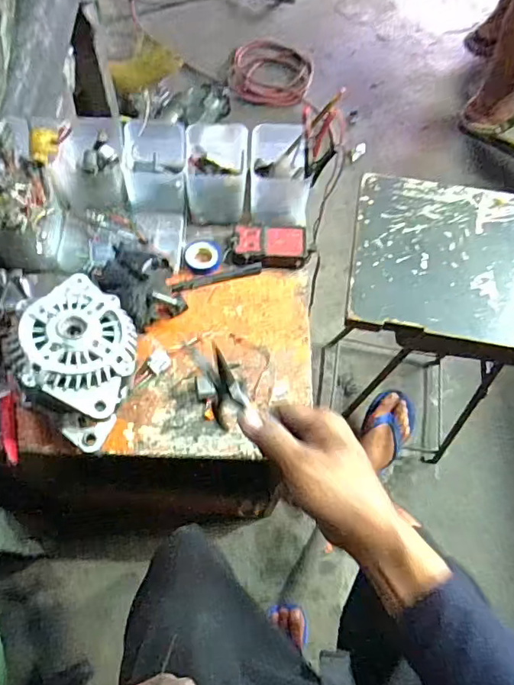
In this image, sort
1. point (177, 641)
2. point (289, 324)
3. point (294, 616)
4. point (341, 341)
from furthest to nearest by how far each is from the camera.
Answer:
point (341, 341) → point (294, 616) → point (289, 324) → point (177, 641)

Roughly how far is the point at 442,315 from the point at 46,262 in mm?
559

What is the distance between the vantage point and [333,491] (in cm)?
34.3

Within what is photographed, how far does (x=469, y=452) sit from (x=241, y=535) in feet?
1.84

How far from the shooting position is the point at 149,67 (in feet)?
5.08

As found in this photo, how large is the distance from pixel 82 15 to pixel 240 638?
128.7 cm

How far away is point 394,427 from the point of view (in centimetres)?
107.1

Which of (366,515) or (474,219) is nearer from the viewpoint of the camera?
(366,515)

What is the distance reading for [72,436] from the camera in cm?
56.2

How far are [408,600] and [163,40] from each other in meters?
2.09

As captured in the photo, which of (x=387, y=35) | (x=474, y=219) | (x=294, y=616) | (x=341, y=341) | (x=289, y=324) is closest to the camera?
(x=289, y=324)

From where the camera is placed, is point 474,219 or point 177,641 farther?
point 474,219

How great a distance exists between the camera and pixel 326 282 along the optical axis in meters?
1.34

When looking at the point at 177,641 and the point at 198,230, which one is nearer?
the point at 177,641

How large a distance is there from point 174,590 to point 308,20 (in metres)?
2.12

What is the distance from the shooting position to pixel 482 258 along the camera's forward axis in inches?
30.32

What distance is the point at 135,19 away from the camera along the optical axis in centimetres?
187.0

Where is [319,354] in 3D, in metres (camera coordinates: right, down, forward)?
(0.154, 0.034, 1.272)

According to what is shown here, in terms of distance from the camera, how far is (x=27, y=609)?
948mm

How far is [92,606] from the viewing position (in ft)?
3.15

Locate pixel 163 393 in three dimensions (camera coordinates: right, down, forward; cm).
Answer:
(-12.5, 7.0, 65.6)

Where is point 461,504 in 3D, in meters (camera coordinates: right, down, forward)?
(0.463, 0.372, 1.146)

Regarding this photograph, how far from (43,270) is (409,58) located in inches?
68.73
